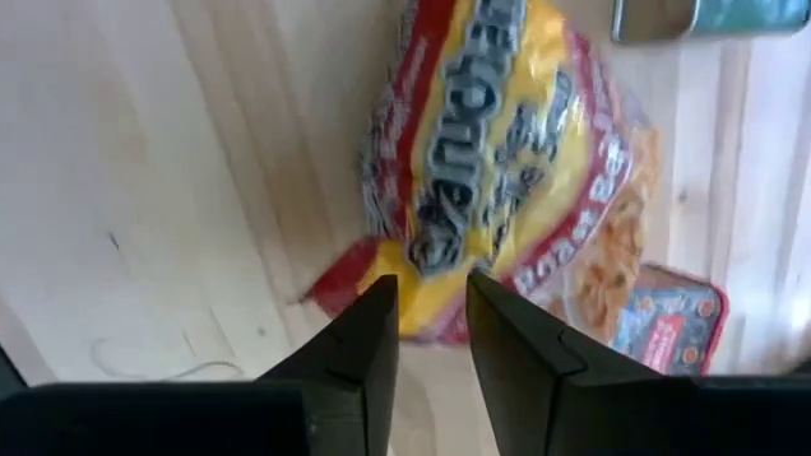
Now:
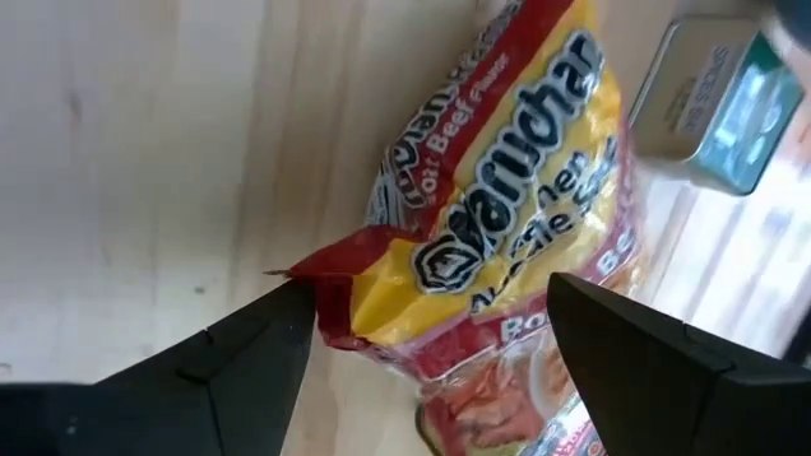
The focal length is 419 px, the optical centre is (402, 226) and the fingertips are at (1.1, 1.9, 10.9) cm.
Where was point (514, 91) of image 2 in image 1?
[440, 72]
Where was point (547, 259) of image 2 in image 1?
[532, 208]
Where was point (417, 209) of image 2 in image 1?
[394, 211]
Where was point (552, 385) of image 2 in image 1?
[592, 319]
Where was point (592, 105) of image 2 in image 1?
[525, 49]
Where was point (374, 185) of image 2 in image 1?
[362, 189]
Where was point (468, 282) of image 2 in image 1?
[459, 259]
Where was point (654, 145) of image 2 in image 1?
[650, 28]
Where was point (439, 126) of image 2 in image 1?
[386, 134]
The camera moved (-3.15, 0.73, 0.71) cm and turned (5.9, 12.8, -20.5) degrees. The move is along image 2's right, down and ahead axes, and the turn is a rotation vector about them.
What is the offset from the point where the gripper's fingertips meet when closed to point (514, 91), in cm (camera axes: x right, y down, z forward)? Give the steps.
Same point in image 1: (440, 72)
Lens distortion: small
Corrected for the turn = (440, 72) rotated by (-5.9, -12.8, 20.5) degrees = (390, 125)
Parallax in x = 390 - 514 = -124 px
Pixels from centre = 390 - 402 = -12 px
Depth = (focal length * move right - pixels from centre * move ahead) / parallax = (419 * (-3.15) - (-12) * 0.71) / (-124) = (-1319.85 - (-8.52)) / (-124) = -1311.33 / (-124) = 10.6 cm
Right of the camera = (x - centre x) * depth / focal length = (514 - 402) * 10.6 / 419 = 2.8 cm
Down from the camera = (y - centre y) * depth / focal length = (91 - 226) * 10.6 / 419 = -3.4 cm
Offset = (right, down, depth) - fingertips = (2.8, -3.4, 10.6) - (1.1, 1.9, 10.9) = (1.7, -5.3, -0.3) cm
Is that point where the fingertips would close? no
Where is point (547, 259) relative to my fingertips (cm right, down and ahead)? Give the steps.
Same point in image 1: (532, 208)
Lens distortion: small
Corrected for the turn = (532, 208) rotated by (-5.9, -12.8, 20.5) degrees = (427, 279)
Parallax in x = 427 - 547 = -120 px
Pixels from centre = 427 - 402 = 25 px
Depth = (focal length * move right - pixels from centre * move ahead) / parallax = (419 * (-3.15) - 25 * 0.71) / (-120) = (-1319.85 - 17.75) / (-120) = -1337.6 / (-120) = 11.1 cm
Right of the camera = (x - centre x) * depth / focal length = (547 - 402) * 11.1 / 419 = 3.8 cm
Down from the camera = (y - centre y) * depth / focal length = (259 - 226) * 11.1 / 419 = 0.9 cm
Offset = (right, down, depth) - fingertips = (3.8, 0.9, 11.1) - (1.1, 1.9, 10.9) = (2.7, -1.0, 0.2) cm
Is that point where the fingertips would close? maybe
